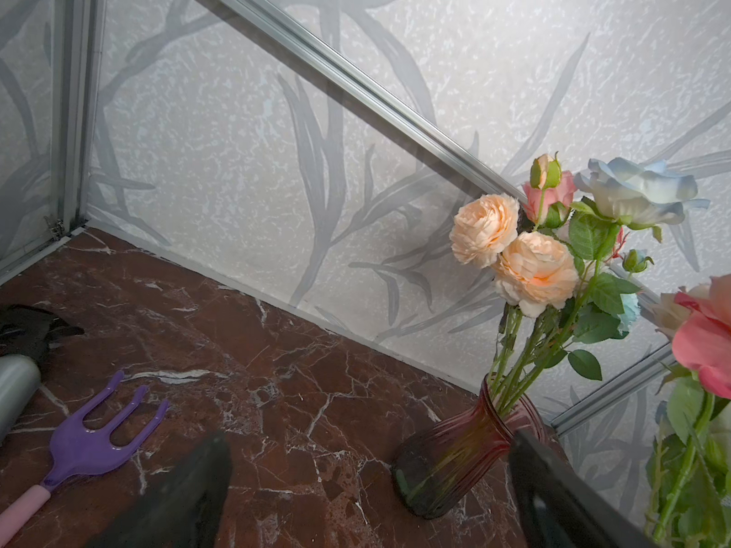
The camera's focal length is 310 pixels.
The pale blue rose at (639, 192) is how far from the camera?
a) 25.0 centimeters b) 11.6 centimeters
Answer: a
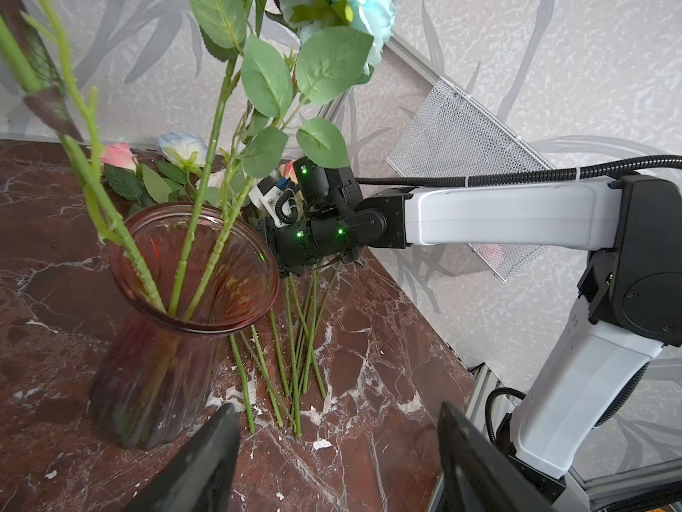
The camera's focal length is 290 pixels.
The surface at (6, 461) is how far from the camera?
a) 22.5 centimeters b) 47.4 centimeters
Answer: a
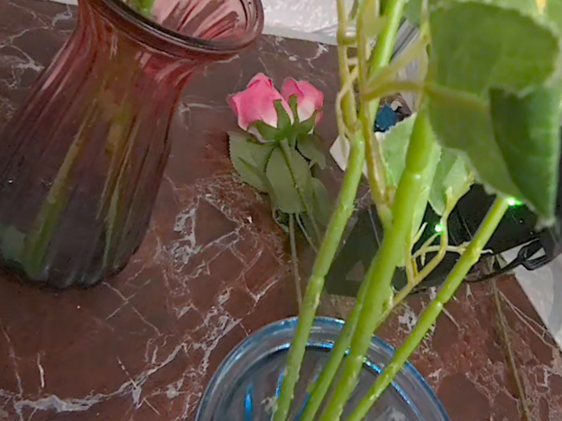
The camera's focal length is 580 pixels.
The red vase at (114, 91) is how far from the camera?
a) 31.3 centimeters b) 12.0 centimeters c) 19.4 centimeters d) 50.5 centimeters
Answer: a
